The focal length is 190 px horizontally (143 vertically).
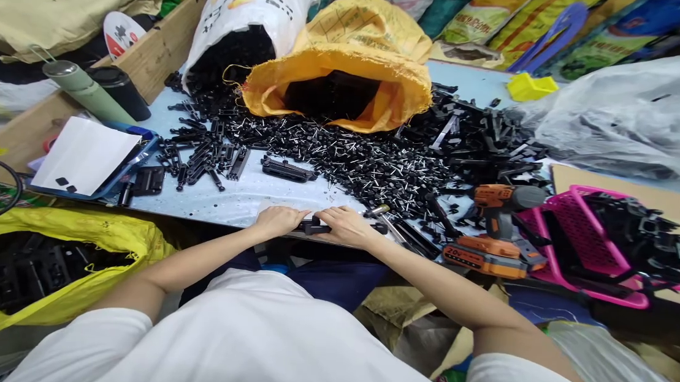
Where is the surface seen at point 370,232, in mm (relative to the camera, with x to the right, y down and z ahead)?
(48, 101, 393)

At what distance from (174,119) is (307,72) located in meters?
0.452

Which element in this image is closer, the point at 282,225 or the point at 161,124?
the point at 282,225

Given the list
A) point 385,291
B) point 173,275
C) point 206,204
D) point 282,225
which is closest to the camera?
point 173,275

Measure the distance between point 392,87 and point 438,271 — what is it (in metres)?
0.522

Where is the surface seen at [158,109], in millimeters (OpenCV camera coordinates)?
(-581, -356, 481)

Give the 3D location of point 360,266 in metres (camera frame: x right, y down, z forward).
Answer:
(0.044, 0.261, 0.555)

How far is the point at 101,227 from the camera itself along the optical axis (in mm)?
275

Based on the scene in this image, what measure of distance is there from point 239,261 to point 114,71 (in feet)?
2.352

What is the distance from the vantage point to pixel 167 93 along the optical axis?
520 mm

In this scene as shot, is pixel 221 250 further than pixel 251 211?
No

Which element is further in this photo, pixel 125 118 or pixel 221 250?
pixel 125 118

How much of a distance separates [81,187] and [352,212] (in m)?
0.569

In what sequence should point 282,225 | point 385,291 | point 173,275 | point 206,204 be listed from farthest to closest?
point 385,291 → point 206,204 → point 282,225 → point 173,275

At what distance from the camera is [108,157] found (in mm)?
299

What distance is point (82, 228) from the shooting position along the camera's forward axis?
0.888 feet

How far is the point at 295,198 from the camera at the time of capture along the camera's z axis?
0.514 m

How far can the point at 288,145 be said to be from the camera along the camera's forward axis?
545mm

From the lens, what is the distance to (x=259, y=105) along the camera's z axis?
1.655 feet

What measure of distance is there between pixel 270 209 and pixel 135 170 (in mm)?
404

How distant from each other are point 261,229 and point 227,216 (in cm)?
14.6

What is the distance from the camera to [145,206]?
14.41 inches

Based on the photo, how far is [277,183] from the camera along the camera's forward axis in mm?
522
